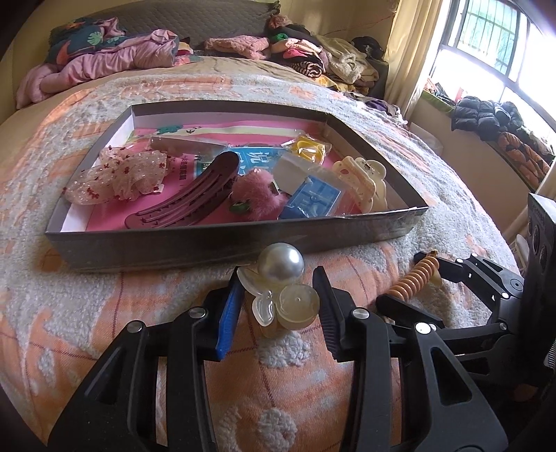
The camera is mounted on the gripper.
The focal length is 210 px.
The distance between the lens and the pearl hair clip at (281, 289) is 10 cm.
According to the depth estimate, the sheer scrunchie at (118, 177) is 11 cm from the camera.
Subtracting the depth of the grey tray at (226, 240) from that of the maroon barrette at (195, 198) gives 4 cm.
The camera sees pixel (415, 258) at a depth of 17 cm.
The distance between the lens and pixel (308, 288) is 10 cm.
